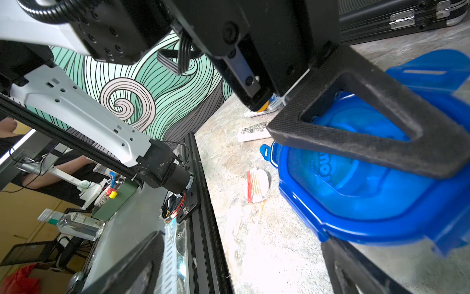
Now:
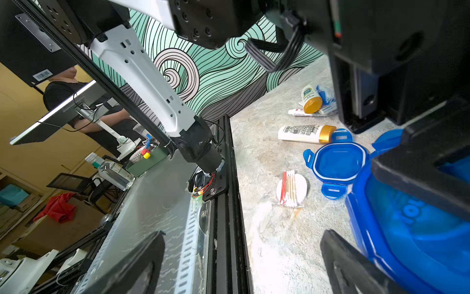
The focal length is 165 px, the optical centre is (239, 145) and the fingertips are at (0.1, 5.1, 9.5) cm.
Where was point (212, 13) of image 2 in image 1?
[116, 31]
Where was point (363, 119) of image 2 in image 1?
[256, 97]
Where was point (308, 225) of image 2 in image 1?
[274, 214]
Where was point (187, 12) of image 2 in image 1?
[93, 34]
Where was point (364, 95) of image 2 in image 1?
[242, 77]
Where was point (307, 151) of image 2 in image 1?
[264, 146]
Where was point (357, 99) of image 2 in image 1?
[240, 82]
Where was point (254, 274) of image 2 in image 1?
[234, 278]
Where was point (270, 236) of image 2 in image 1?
[244, 235]
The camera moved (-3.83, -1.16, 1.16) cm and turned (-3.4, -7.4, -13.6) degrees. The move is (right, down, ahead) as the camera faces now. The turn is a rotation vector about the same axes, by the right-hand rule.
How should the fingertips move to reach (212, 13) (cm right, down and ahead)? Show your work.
Same point in image 1: (116, 31)
Lens distortion: small
With the camera's turn undone = (116, 31) rotated by (3.4, 7.4, 13.6) degrees = (171, 2)
Parallax in x = 171 − 212 = -41 px
Pixels from centre = 171 − 239 = -68 px
Depth = (focal length × move right − pixels from centre × move ahead) / parallax = (165 × (-3.83) − (-68) × 1.16) / (-41) = (-631.95 − (-78.88)) / (-41) = -553.07 / (-41) = 13.5 cm
Right of the camera ≈ -2.2 cm
Down from the camera ≈ -10.1 cm
From the fingertips = (right, down, depth) − fingertips = (-2.2, -10.1, 13.5) − (0.1, 5.1, 9.5) = (-2.3, -15.2, 4.0) cm
Between the fingers? no
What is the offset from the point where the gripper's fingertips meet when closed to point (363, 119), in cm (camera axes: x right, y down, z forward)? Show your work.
Same point in image 1: (256, 97)
Lens distortion: small
With the camera's turn undone = (256, 97) rotated by (3.4, 7.4, 13.6) degrees = (291, 93)
Parallax in x = 291 − 363 = -72 px
Pixels from centre = 291 − 239 = 52 px
Depth = (focal length × move right − pixels from centre × move ahead) / parallax = (165 × (-3.83) − 52 × 1.16) / (-72) = (-631.95 − 60.32) / (-72) = -692.27 / (-72) = 9.6 cm
Right of the camera = (x − centre x) × depth / focal length = (363 − 239) × 9.6 / 165 = 7.2 cm
Down from the camera = (y − centre y) × depth / focal length = (119 − 145) × 9.6 / 165 = -1.5 cm
From the fingertips = (right, down, depth) − fingertips = (7.2, -1.5, 9.6) − (0.1, 5.1, 9.5) = (7.1, -6.6, 0.1) cm
Between the fingers? no
